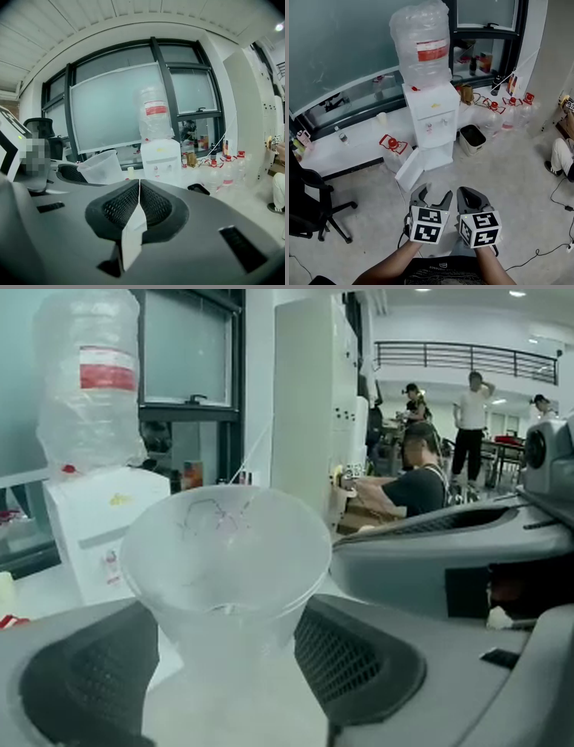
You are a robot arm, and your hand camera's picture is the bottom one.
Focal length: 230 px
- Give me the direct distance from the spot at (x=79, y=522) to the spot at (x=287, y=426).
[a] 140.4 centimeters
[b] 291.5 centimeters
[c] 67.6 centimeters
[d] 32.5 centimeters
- a
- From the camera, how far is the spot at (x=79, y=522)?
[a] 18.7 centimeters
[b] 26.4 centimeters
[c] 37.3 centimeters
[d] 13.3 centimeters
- c
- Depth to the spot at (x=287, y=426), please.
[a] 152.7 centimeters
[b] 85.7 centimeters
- a
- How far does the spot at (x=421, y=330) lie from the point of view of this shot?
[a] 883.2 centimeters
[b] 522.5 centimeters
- b
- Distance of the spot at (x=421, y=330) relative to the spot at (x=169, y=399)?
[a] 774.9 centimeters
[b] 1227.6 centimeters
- a
